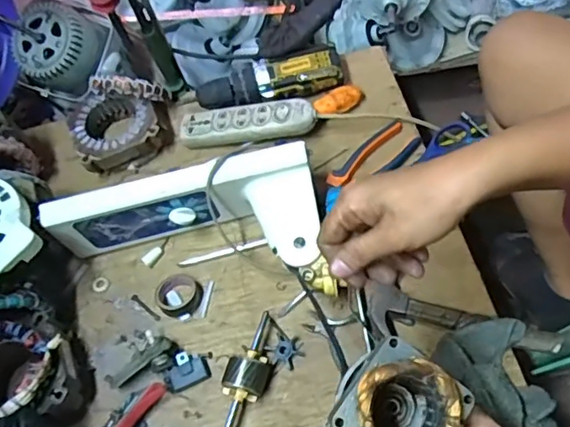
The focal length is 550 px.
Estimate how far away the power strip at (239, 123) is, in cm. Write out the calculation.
Edges: (178, 133), (318, 116)
Actual span ≈ 18.0 cm
Span in pixels = √((318 − 178)² + (133 − 116)²) = 141 px
Depth = focal length × actual span ÷ span in pixels = 550 × 18.0 ÷ 141 = 70.2 cm
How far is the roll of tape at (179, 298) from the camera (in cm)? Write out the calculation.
Edges: (155, 296), (203, 296)
Actual span ≈ 5.5 cm
Span in pixels = 203 − 155 = 48 px
Depth = focal length × actual span ÷ span in pixels = 550 × 5.5 ÷ 48 = 63.0 cm
